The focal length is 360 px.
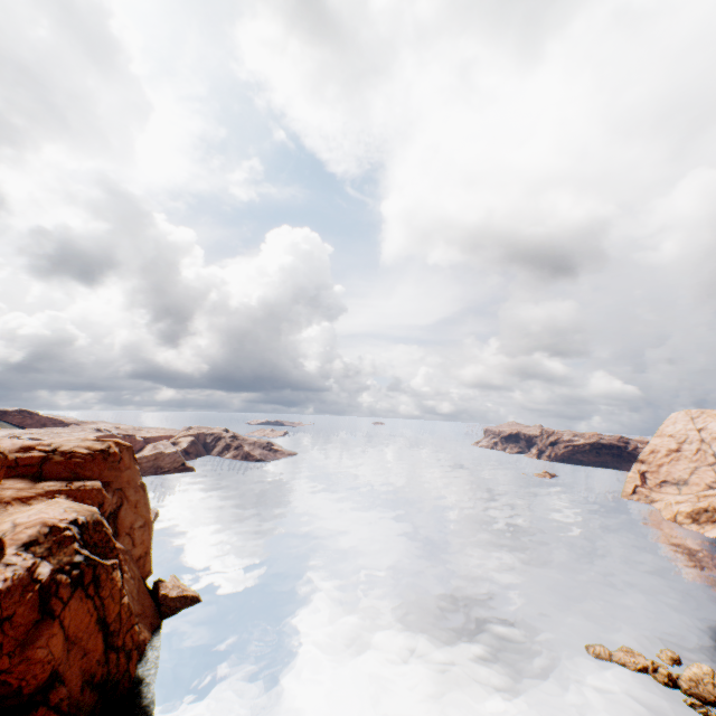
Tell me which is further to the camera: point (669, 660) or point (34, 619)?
point (669, 660)

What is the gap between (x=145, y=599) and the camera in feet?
137

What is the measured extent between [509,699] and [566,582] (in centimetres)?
2917

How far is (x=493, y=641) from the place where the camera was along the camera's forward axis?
40688mm

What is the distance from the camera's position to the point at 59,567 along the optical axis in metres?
27.0

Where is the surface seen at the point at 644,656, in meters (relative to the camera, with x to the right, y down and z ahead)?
(31.49, 32.71, 39.28)

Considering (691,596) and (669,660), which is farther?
(691,596)

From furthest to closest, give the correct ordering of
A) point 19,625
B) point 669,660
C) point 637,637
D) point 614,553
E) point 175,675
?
1. point 614,553
2. point 637,637
3. point 669,660
4. point 175,675
5. point 19,625

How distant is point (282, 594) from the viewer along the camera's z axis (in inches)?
1909

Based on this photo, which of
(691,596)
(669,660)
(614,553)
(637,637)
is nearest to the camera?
(669,660)

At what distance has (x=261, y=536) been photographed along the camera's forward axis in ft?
223

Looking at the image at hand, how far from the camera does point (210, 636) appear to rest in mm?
39656

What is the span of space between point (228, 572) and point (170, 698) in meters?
22.9

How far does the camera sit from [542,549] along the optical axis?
220 ft

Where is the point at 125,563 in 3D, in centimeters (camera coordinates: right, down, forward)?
(-2634, 2330, 4062)

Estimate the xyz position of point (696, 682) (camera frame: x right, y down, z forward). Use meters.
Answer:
(32.26, 30.98, 34.12)

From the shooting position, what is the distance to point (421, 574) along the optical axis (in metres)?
55.7

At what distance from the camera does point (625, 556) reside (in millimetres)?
65688

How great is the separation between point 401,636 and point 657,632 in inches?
1244

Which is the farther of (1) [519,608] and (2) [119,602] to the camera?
(1) [519,608]

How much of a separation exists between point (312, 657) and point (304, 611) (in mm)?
8095

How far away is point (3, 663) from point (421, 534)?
63.8 metres

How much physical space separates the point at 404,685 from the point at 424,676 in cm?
247
